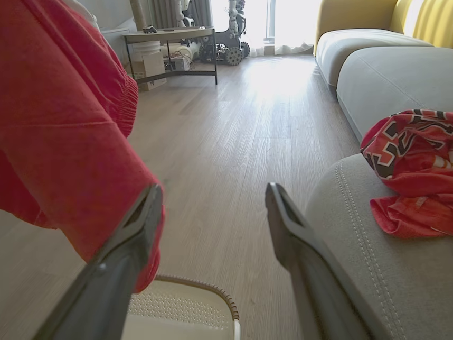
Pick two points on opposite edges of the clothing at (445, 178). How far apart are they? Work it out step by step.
Physical span ≈ 13.2 cm
Opposite edges: (442, 235), (449, 112)
Span in pixels = √((449 − 442)² + (235 − 112)²) = 123 px
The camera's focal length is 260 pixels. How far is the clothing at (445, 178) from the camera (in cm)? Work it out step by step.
Distance from the camera = focal length × physical span ÷ span in pixels = 260 × 13.2 ÷ 123 = 27.9 cm
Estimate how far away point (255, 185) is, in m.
1.016
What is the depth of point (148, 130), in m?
1.609
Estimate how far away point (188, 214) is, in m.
0.896
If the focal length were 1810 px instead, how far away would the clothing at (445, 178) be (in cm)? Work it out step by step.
Distance from the camera = focal length × physical span ÷ span in pixels = 1810 × 13.2 ÷ 123 = 194.2 cm
